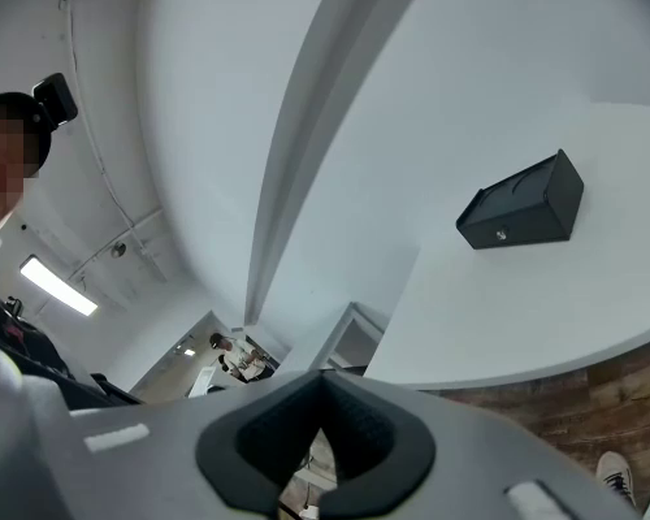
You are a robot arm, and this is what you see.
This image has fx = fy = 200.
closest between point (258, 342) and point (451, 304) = Point (451, 304)
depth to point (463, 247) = 472 mm
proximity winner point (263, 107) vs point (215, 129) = Point (263, 107)
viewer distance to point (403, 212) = 728 mm
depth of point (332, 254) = 1087 mm
